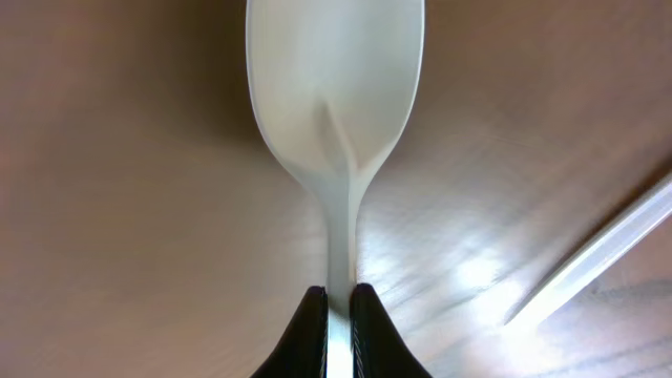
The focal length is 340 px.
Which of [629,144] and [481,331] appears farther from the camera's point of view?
[481,331]

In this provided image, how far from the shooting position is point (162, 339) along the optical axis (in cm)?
16.8

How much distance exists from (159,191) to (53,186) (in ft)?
0.156

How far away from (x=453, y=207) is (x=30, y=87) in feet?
0.557

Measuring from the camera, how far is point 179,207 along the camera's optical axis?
14.3 centimetres

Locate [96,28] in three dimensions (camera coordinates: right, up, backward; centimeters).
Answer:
(-8.5, 5.7, -12.1)

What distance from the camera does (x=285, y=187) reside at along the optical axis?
0.445 feet

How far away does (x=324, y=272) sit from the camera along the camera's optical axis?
14.7 cm

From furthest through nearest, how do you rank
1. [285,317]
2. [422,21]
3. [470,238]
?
[285,317]
[470,238]
[422,21]

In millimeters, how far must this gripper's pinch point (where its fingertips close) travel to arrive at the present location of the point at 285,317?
71

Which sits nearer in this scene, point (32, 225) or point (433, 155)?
point (433, 155)

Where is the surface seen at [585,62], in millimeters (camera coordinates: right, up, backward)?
(84, 42, -112)

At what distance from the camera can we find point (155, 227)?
0.147m

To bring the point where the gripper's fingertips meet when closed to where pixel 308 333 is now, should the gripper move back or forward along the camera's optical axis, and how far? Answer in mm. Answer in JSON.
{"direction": "back", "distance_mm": 28}

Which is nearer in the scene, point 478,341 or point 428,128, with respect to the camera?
point 428,128

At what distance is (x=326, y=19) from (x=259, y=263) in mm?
100

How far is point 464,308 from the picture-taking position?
0.148 meters

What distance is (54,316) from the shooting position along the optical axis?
16.9 centimetres

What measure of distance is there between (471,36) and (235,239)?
4.67 inches

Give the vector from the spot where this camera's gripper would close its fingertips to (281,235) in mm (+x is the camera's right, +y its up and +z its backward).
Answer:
(-21, 15, -48)

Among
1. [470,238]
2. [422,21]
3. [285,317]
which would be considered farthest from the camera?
[285,317]

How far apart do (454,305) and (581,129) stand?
0.085 metres

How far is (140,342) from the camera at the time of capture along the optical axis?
6.70 inches

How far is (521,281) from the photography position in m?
0.141

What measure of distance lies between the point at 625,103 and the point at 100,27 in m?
0.185

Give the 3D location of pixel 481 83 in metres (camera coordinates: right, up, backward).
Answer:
(0.051, 0.036, -0.117)

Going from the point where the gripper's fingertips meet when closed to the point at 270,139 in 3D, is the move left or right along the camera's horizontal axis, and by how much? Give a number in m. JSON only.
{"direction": "left", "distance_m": 0.022}
